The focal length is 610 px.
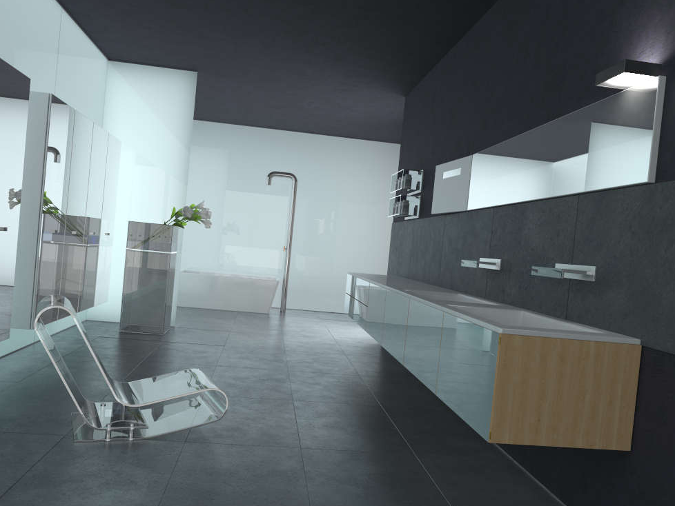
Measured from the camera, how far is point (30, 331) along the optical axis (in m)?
6.77

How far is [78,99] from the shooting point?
772cm

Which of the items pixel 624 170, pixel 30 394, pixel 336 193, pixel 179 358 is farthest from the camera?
pixel 336 193

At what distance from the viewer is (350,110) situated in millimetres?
10630

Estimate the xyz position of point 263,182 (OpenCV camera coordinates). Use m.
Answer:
(-1.55, -1.49, 12.96)

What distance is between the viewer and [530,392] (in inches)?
116

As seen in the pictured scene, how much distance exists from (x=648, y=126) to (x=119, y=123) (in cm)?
759

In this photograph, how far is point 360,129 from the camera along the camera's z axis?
39.9ft

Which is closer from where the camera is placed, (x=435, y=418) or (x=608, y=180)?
(x=608, y=180)

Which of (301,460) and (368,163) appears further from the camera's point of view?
(368,163)

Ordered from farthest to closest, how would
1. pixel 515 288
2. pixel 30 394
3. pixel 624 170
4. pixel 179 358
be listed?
1. pixel 179 358
2. pixel 30 394
3. pixel 515 288
4. pixel 624 170

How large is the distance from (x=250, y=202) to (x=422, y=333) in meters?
9.12

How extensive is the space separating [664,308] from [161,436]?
314cm

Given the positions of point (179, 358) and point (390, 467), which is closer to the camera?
point (390, 467)

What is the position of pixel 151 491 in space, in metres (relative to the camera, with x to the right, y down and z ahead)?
(-0.99, 1.28, 3.25)

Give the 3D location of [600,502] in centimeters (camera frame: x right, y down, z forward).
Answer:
(140, 134, 323)

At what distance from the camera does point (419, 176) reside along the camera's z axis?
25.5 feet

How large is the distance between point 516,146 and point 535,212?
69 centimetres

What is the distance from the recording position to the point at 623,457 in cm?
307

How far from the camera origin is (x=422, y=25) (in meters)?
6.42

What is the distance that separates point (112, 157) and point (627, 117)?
657cm

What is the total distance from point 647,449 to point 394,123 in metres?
9.04

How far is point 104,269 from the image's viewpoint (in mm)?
8148
